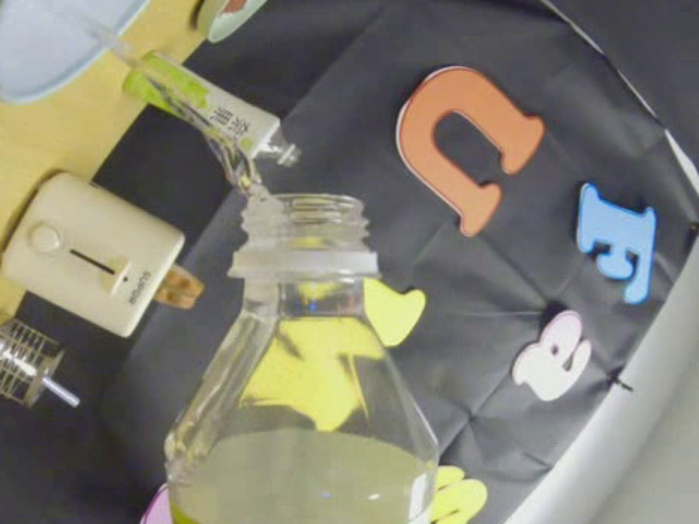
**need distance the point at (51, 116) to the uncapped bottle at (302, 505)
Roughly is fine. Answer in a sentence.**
Between the point at (51, 116) and the uncapped bottle at (302, 505), the distance is 0.51 m.

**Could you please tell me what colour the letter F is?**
Blue

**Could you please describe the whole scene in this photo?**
A clear stream of liquid is being poured into the open neck of a transparent plastic bottle, which is already partly filled. Around it, on a dark, creased surface, are colourful letter shapes, a small cream-coloured appliance with a slot, and a white and green tube. Part of a yellow surface and a pale blue item show at the upper left.

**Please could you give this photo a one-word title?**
Pouring

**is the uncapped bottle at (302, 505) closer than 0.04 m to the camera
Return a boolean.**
False

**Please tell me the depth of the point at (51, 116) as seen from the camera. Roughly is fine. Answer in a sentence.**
The point at (51, 116) lies at roughly 0.42 m from the camera.

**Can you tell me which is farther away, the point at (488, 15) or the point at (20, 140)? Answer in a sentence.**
Of the point at (488, 15) and the point at (20, 140), the more remote from the camera is the point at (488, 15).

